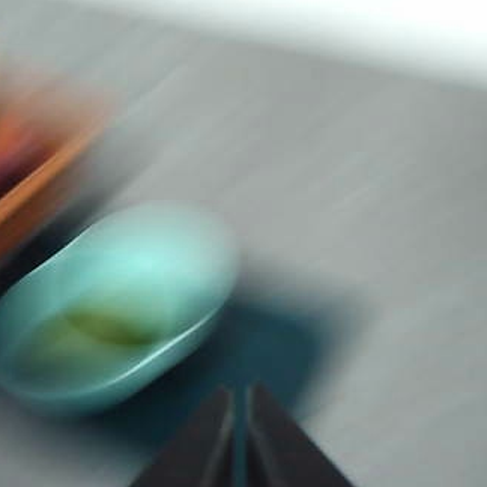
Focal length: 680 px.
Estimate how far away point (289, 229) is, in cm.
55.8
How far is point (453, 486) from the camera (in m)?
0.396
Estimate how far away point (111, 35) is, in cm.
79.0
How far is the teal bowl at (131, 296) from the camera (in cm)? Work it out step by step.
Physical size ~ 20.7 cm
Edge pixels: (8, 389), (222, 228)
Apparent size = sqrt((222 - 8)**2 + (389 - 228)**2) = 268 px
Depth = focal length * physical size / apparent size = 680 * 20.7 / 268 = 52.5 cm
